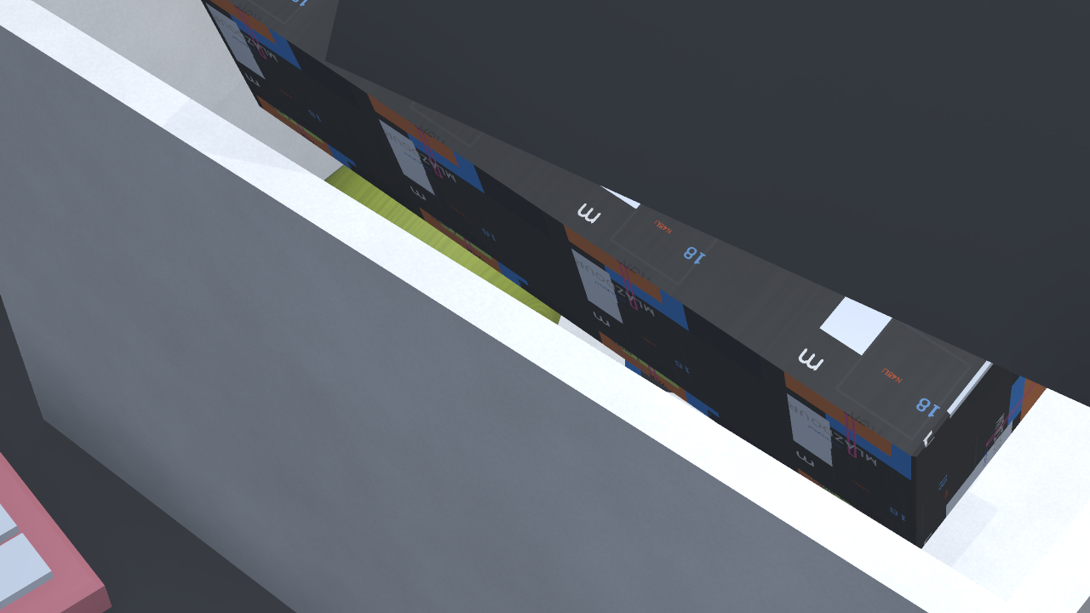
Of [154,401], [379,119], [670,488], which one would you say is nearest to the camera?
[670,488]

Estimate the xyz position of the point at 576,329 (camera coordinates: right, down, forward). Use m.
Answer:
(0.010, 0.007, 0.584)

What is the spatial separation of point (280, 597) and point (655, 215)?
0.556ft

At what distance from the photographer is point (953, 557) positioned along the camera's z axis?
1.724 ft

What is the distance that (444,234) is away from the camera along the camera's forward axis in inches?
19.75

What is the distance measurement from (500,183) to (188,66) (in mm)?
135

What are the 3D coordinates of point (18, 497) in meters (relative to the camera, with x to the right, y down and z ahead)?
(-0.144, 0.052, 0.534)

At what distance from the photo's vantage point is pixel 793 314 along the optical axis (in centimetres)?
40.7

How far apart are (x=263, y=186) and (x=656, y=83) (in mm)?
81

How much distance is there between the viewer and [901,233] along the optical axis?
38.2 cm

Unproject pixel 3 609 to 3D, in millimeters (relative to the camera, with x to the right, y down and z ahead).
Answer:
(-142, 79, 509)

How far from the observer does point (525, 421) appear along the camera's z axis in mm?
371

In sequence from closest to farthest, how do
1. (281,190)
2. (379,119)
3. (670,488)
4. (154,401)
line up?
(670,488)
(281,190)
(379,119)
(154,401)

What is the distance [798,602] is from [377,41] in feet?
0.484

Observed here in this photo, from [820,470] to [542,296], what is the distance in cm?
8.7

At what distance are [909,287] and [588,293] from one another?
91 millimetres

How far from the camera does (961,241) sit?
37.8 cm

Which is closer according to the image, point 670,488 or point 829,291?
point 670,488

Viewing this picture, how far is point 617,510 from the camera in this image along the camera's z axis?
36.8 cm

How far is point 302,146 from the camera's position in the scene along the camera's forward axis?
23.18 inches

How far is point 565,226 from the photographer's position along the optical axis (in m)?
0.427

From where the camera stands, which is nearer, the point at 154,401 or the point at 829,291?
the point at 829,291

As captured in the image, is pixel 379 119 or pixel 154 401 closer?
pixel 379 119
